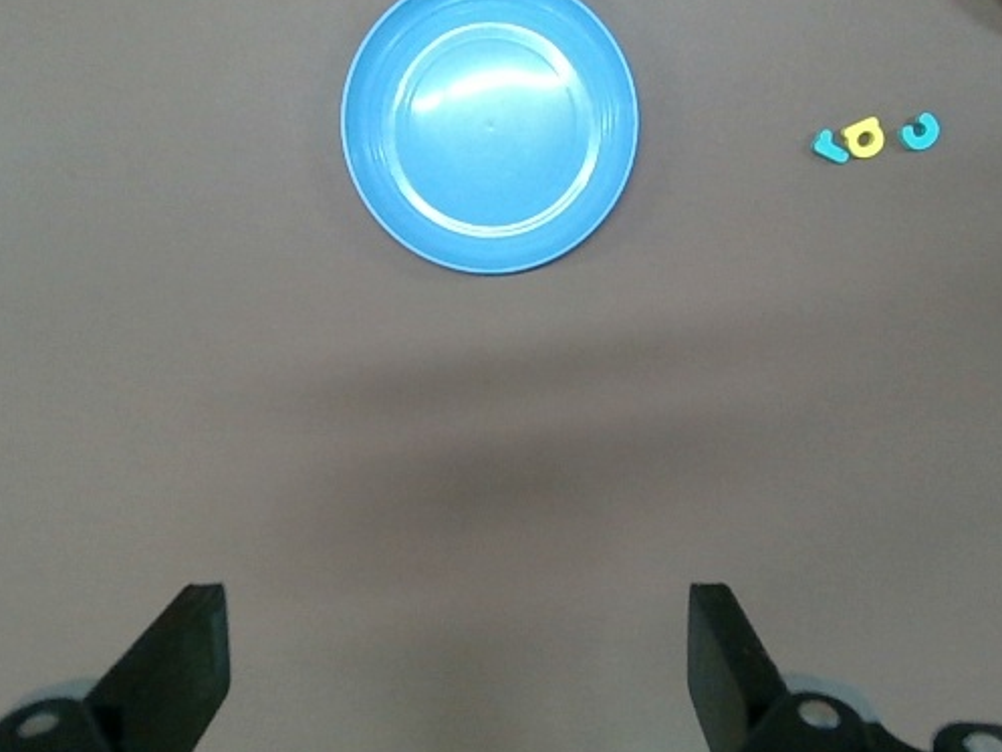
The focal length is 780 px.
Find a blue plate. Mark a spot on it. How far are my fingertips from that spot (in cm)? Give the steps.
Where the fingertips would meet: pixel (461, 600), depth ≈ 16.4 cm
Blue plate: pixel (488, 93), depth ≈ 53.5 cm
Forward = object depth - fingertip depth = 53.5 - 16.4 = 37.1 cm
Right of the fingertips ≈ -0.4 cm
Down from the fingertips ≈ -20.7 cm
Distance = sqrt(forward^2 + right^2 + down^2) = sqrt(37.1^2 + (-0.4)^2 + (-20.7)^2) = 42.5 cm
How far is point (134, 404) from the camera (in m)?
0.58
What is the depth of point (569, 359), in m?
0.57
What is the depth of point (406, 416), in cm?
57.7
